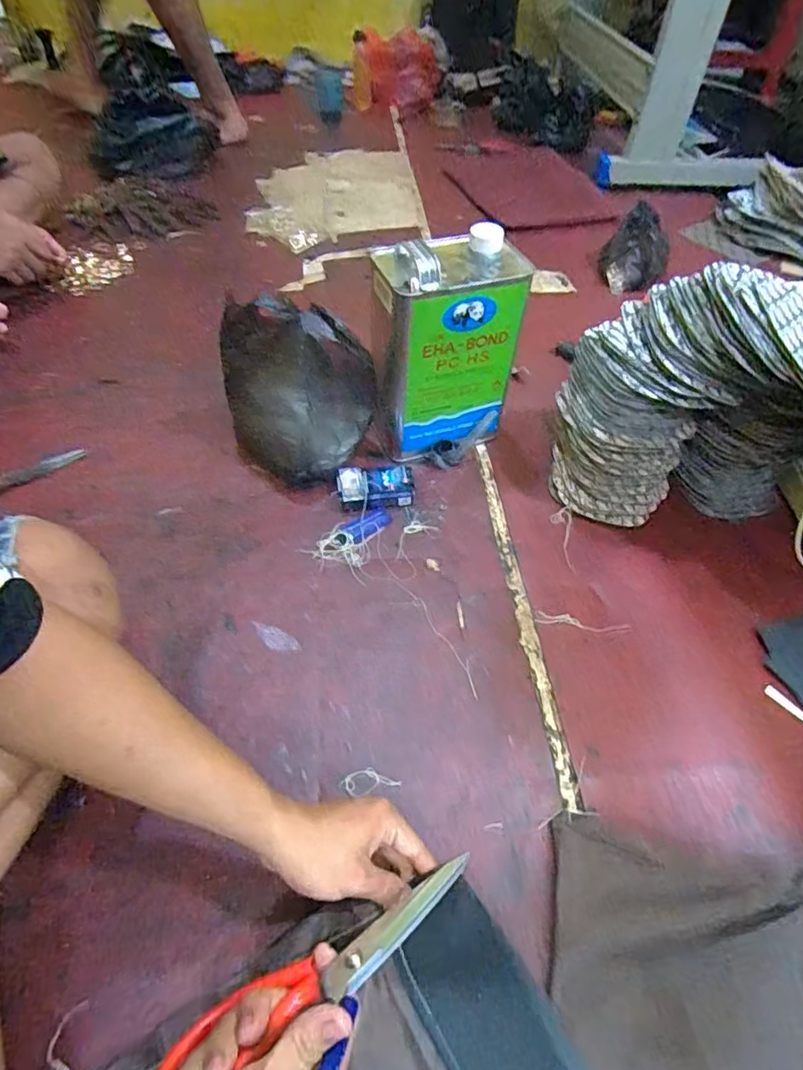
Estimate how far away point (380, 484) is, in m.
0.71
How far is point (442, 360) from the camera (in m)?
0.66
